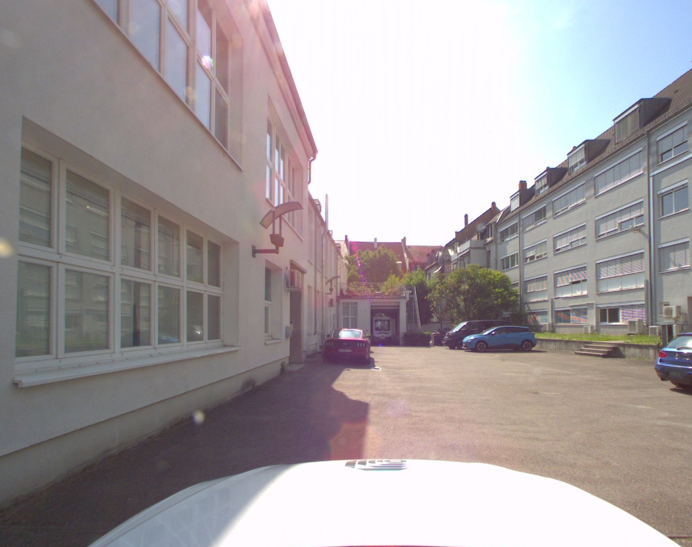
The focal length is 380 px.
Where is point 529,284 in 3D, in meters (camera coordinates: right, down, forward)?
(17.68, 1.10, 35.40)

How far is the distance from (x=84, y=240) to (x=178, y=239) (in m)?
2.12

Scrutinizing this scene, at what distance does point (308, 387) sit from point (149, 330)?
406cm

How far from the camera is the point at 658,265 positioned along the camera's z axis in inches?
811

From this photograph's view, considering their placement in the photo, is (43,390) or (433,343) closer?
(43,390)

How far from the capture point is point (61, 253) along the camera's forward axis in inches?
160

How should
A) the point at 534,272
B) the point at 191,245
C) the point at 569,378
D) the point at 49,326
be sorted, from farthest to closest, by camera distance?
the point at 534,272 > the point at 569,378 > the point at 191,245 > the point at 49,326

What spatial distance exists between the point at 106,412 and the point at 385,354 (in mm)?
16135

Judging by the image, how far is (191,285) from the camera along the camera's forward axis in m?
6.66

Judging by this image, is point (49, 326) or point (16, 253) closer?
point (16, 253)

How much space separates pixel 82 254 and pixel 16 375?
1969mm

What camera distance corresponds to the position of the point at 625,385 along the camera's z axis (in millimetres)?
8659

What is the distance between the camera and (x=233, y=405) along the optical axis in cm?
687

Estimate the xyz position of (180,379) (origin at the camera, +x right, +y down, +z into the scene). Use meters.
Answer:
(-2.39, 1.54, 5.52)

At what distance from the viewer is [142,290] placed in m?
5.86

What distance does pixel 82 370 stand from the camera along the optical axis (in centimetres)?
399

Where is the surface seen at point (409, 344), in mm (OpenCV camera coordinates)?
(4977, 5458, 28611)

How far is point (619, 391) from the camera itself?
8024 mm

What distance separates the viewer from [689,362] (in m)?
7.55

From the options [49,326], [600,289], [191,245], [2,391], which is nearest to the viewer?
[2,391]

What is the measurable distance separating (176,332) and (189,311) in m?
0.60

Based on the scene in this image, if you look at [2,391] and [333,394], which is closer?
[2,391]

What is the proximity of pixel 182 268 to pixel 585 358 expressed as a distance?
55.3 feet
